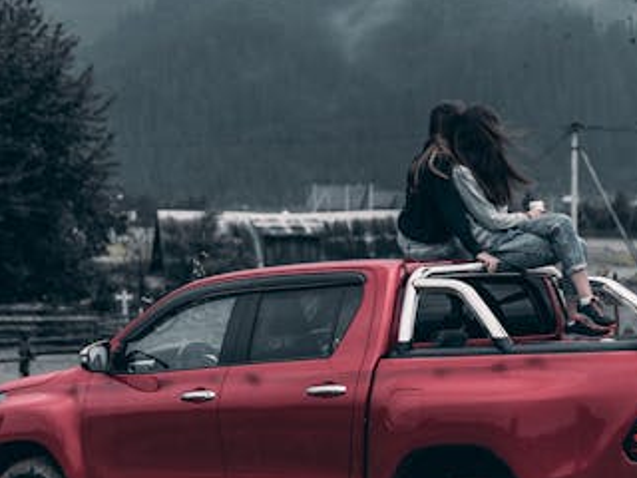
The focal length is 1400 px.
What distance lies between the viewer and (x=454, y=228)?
7946 millimetres

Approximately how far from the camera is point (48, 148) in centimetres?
4238

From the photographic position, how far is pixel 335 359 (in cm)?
744

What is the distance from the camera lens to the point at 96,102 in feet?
145

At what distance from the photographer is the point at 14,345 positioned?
39435 millimetres

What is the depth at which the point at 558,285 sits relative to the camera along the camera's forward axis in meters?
8.13

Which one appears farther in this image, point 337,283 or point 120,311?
point 120,311

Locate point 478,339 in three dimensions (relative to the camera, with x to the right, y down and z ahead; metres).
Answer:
(0.89, 0.56, 7.79)

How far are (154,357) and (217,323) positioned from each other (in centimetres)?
48

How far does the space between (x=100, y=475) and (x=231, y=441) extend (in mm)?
1086

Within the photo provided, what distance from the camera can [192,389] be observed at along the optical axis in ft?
26.7

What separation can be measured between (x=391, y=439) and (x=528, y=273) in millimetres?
1508

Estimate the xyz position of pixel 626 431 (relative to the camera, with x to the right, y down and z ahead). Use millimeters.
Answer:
(1369, 857, 6179)

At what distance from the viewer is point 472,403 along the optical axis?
6683mm

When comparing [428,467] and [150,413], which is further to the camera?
[150,413]

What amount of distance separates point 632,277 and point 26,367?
48.3m

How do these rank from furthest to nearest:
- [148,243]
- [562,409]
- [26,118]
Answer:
1. [148,243]
2. [26,118]
3. [562,409]

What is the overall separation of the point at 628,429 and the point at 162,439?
3.10 m

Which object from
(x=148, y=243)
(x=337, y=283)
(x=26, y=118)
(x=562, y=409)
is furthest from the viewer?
(x=148, y=243)

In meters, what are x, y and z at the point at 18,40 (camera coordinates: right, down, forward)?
(-8.95, -5.94, 42.59)

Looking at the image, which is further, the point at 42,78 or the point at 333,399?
the point at 42,78

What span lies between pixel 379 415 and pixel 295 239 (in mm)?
51276

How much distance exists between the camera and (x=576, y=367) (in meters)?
6.36
